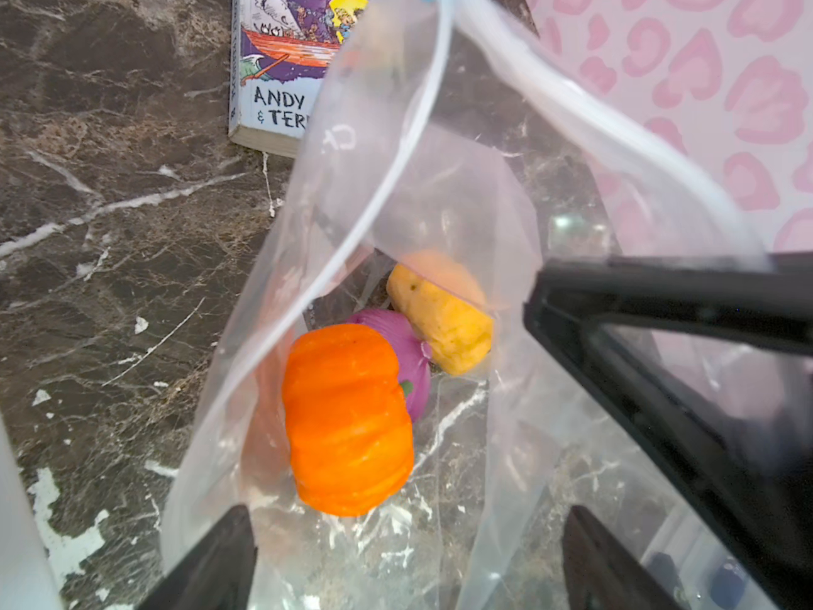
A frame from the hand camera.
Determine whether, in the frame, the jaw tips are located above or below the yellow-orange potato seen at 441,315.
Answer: below
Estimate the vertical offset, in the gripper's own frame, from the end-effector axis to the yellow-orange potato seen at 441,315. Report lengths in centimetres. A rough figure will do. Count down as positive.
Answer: 5
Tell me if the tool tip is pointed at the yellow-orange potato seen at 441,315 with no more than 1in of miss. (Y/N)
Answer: N
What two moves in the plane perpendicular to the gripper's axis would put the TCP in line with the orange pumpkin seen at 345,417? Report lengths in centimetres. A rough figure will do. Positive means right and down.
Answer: -2, 4
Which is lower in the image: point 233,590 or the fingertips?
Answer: point 233,590
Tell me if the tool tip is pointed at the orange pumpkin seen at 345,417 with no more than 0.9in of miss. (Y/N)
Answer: N
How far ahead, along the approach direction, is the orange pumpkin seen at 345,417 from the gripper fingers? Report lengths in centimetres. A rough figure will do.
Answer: 8
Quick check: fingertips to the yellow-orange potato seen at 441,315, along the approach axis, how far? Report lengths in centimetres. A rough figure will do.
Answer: 18
